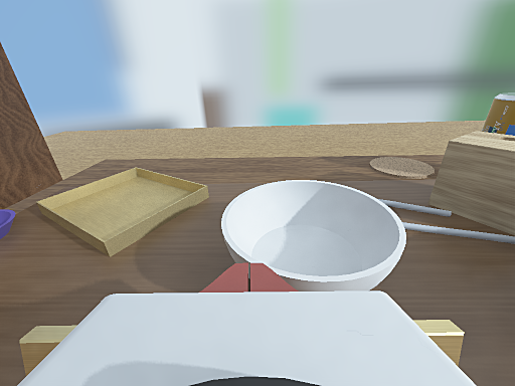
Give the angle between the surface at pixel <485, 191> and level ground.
approx. 90 degrees
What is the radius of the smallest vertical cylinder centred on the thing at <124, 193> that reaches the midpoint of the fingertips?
approx. 9.4 in
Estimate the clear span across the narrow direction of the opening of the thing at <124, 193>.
approx. 5.1 in
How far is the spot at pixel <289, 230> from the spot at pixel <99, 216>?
approx. 8.8 in
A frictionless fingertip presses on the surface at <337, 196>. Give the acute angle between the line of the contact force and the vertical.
approx. 77 degrees
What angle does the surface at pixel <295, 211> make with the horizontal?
approx. 60 degrees
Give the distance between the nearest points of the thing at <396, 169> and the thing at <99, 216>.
approx. 10.3 in
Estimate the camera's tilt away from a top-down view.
approx. 63 degrees
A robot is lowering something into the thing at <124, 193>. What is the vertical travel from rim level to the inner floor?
approx. 0.6 in
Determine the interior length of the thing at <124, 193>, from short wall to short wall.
approx. 6.1 in
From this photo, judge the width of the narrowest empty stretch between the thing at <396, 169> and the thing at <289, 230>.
approx. 6.9 in
